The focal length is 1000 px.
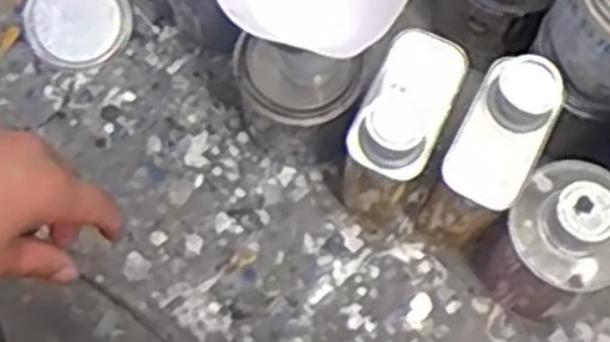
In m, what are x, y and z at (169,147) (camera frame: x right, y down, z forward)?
(-0.127, -0.022, 0.944)

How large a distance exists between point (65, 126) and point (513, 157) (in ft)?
1.431

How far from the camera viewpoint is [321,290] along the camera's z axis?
2.966 feet

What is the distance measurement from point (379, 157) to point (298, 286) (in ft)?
0.672

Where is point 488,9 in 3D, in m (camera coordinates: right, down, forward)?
(0.156, -0.137, 0.838)

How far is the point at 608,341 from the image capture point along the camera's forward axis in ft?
2.908

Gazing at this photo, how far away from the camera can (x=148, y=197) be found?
929 mm

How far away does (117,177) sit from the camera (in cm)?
93.6

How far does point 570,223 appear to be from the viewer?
2.394 ft

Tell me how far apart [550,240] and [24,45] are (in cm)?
53.9

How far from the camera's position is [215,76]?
96.1 cm

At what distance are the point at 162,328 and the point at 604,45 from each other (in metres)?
0.447

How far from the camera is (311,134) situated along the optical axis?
37.01 inches

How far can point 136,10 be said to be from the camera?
0.982 metres

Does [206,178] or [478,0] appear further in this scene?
[206,178]

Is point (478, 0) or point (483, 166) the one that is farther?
point (478, 0)

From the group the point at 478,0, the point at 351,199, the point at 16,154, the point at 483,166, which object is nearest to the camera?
the point at 16,154

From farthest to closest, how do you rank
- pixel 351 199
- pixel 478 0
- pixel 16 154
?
pixel 351 199 > pixel 478 0 > pixel 16 154

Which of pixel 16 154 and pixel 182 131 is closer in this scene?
pixel 16 154

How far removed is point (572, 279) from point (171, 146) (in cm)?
39.2

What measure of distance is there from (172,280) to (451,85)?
31.9 centimetres

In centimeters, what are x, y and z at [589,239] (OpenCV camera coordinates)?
(20.7, 5.0, 72.7)

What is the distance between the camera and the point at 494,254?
87.9 centimetres
